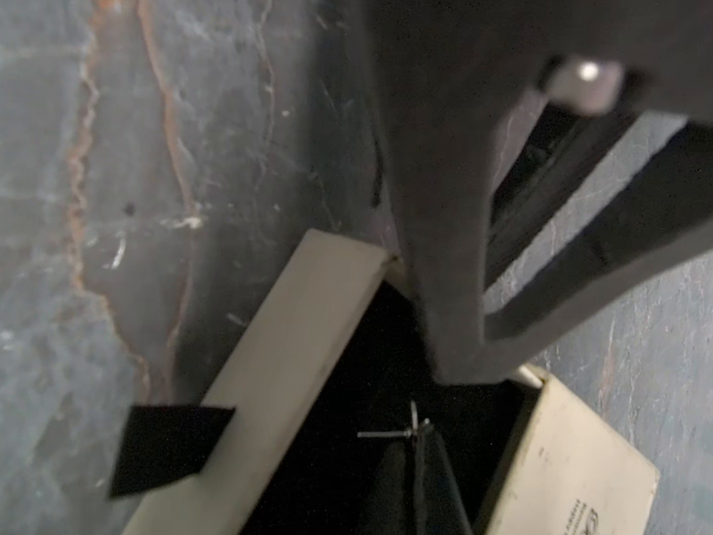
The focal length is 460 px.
What is the depth value of the drawer at 272,382?
8.3 cm
From where this photo was taken, how far away is the earring at 388,434?
9.5 cm
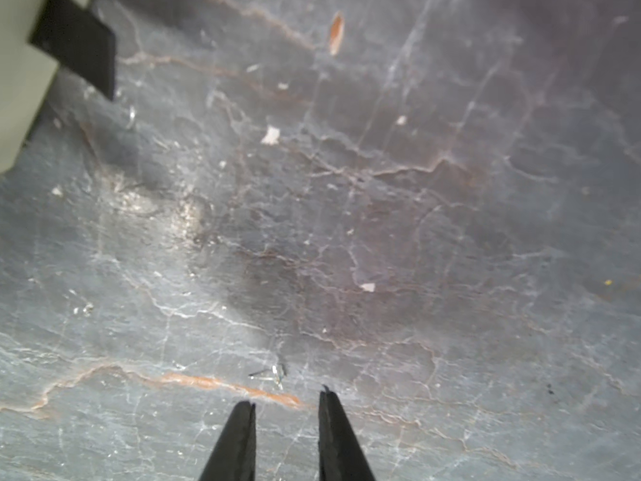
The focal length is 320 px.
What is the depth value of the tiny silvery star-like earring at 273,373?
11.8 cm
From where this photo was taken, how far away is the grey stone-patterned table at 477,214?
9.8 cm
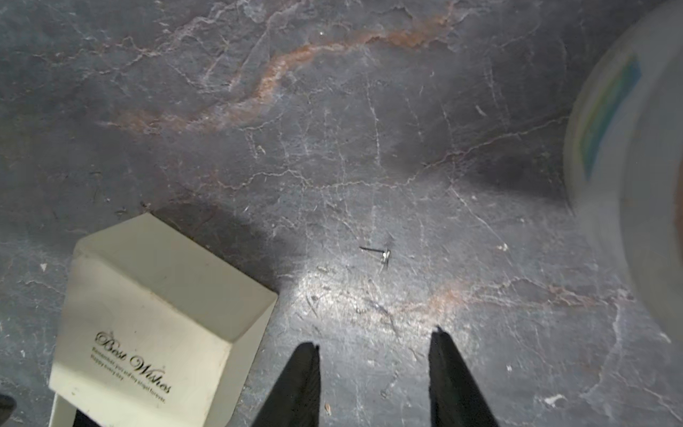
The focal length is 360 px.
What is the depth value of the slate floor at 251,23?
14.6 cm
From where this photo was taken, how far away is the tape roll at 640,189?
7.7 cm
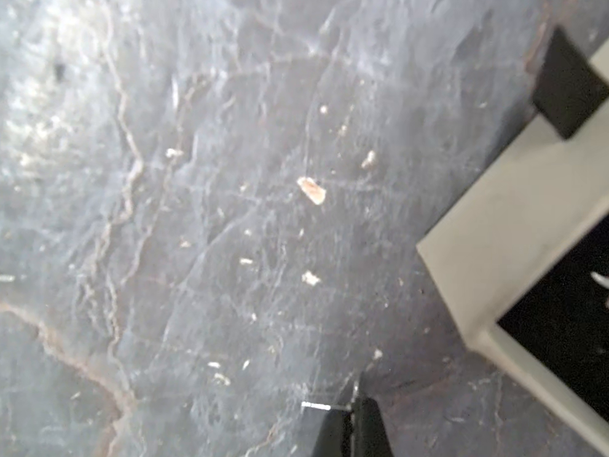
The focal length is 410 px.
What is the depth value of the drawer at 531,208?
6.1 cm
From where this photo was taken, how far away is point 90,233?
8.8 cm
